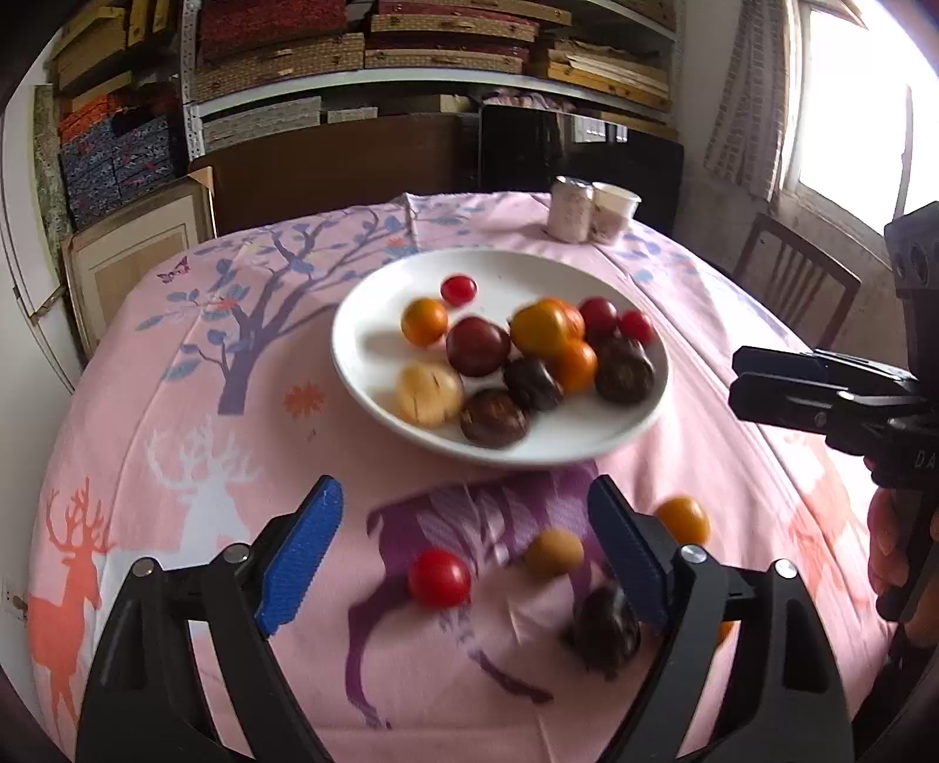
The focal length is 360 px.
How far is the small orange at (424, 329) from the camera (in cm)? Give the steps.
True size ≈ 3.6 cm
Edge pixels: (424, 298), (424, 347)
Apparent size = 347 - 298 = 49 px
Depth = focal length · true size / apparent size = 360 · 3.6 / 49 = 26.4 cm
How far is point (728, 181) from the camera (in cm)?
101.4
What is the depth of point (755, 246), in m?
0.66
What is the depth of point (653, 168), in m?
1.12
